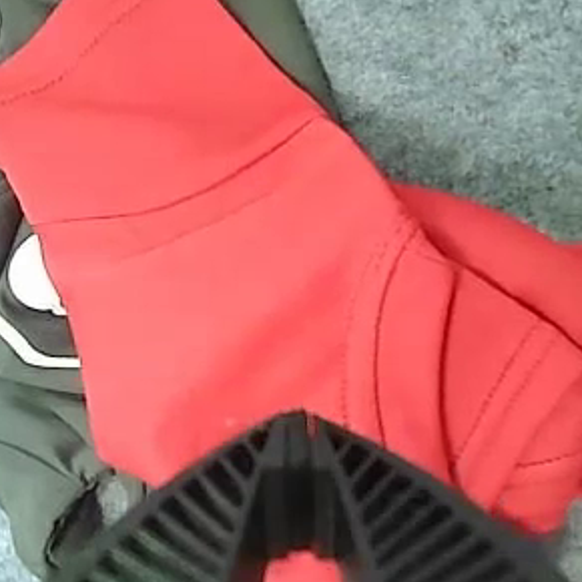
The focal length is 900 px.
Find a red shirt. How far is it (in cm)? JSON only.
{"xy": [239, 265], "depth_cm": 25.2}
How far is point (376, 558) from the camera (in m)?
0.096
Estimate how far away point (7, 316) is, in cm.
29.0
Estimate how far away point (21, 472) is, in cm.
29.2
